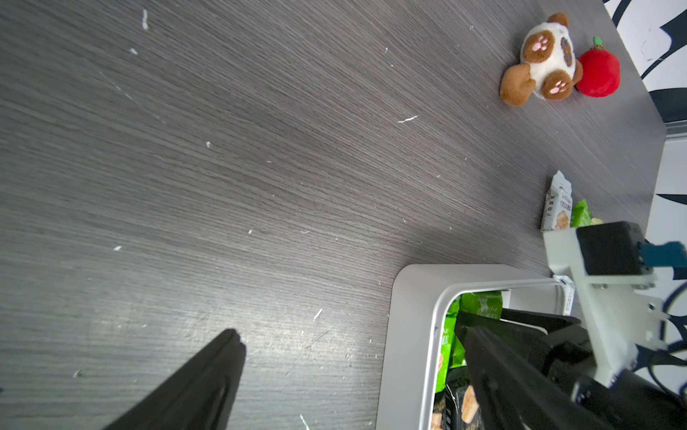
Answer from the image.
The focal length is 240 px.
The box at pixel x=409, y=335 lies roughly 11.9 centimetres from the fingertips.
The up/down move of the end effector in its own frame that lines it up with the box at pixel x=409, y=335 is 8.4 centimetres down.
